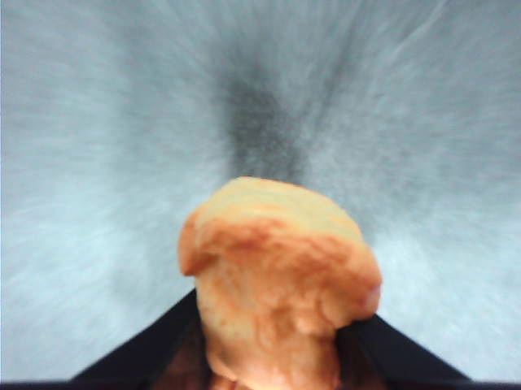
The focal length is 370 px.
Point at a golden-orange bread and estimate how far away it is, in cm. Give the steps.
Location: (277, 277)
Endpoints: (194, 283), (381, 283)
Apparent size = 381 - 194 = 187 px
Real size ≈ 4.3 cm
Depth = focal length · real size / apparent size = 370 · 4.3 / 187 = 8.5 cm
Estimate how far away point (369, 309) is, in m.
0.08
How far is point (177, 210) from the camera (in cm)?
13.8
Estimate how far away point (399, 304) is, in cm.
15.2
